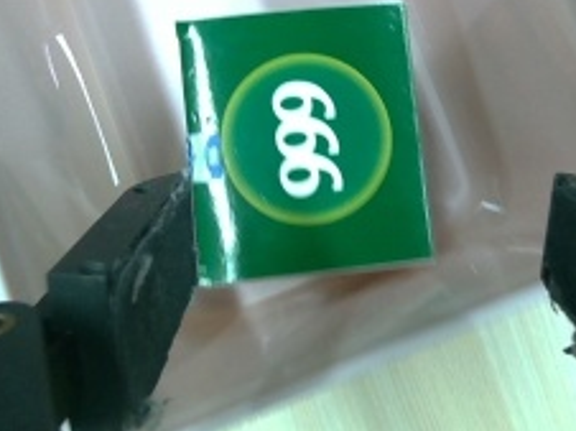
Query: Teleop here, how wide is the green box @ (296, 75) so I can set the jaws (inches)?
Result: about 2.9 inches
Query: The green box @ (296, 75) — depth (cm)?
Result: about 18.2 centimetres
